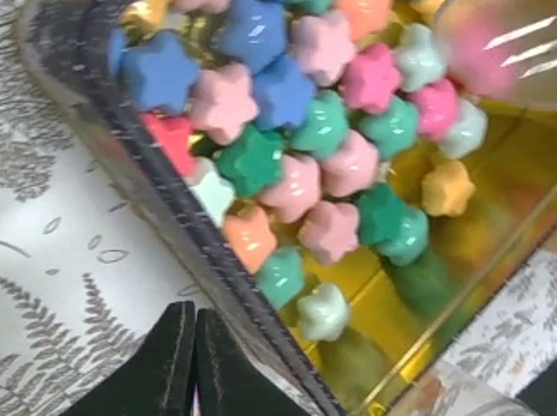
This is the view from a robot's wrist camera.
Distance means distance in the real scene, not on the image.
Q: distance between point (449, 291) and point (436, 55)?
Around 3.4 inches.
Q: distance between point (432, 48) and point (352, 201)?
Around 2.4 inches.
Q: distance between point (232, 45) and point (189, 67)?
Around 0.7 inches.
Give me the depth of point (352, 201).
Around 10.2 inches.
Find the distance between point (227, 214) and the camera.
Around 8.8 inches.
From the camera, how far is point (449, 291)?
Around 10.2 inches.
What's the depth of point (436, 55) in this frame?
Around 9.9 inches.
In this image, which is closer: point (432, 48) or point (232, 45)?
Point (232, 45).
